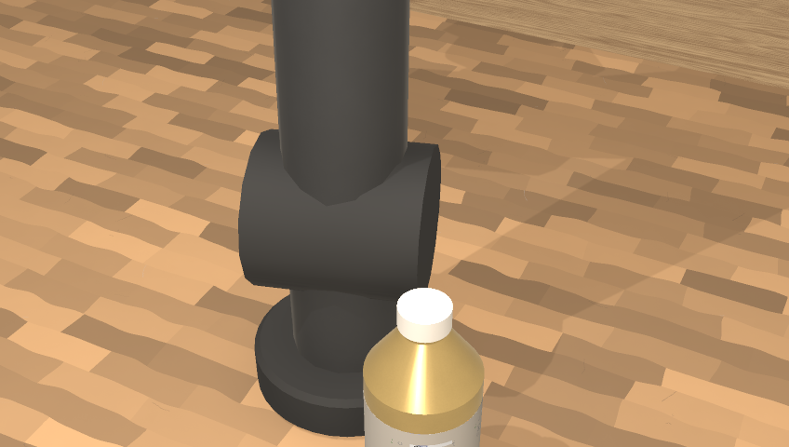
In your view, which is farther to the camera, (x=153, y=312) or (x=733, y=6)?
(x=733, y=6)

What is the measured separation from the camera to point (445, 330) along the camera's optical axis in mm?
542

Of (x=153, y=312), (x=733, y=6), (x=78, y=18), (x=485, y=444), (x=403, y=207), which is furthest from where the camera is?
(x=733, y=6)

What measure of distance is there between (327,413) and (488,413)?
11.2 cm

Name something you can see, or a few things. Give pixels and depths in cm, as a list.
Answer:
- bottle (422, 379): 54.6 cm

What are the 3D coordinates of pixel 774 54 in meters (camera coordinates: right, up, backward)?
(0.988, 0.439, -2.650)

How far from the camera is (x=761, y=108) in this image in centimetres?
102.4

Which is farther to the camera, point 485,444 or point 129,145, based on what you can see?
point 129,145

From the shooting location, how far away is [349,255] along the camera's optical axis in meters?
0.601

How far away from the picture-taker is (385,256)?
0.597 metres

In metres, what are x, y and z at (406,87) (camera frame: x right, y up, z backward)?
(0.007, 0.079, -0.590)

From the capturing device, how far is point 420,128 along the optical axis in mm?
993

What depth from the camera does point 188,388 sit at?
71.2 centimetres

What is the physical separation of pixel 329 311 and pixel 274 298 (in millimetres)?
154

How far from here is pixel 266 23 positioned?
1184 mm

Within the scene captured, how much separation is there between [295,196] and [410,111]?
43.8 cm

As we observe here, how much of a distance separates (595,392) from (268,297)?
25.9 cm

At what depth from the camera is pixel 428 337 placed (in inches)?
21.23
